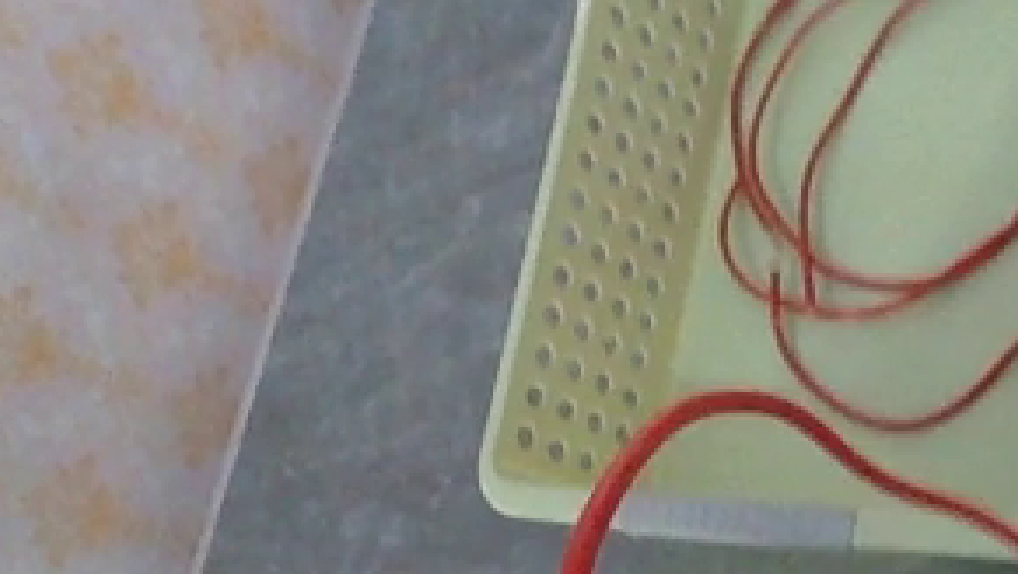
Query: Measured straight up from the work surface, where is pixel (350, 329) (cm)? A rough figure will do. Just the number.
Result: 0
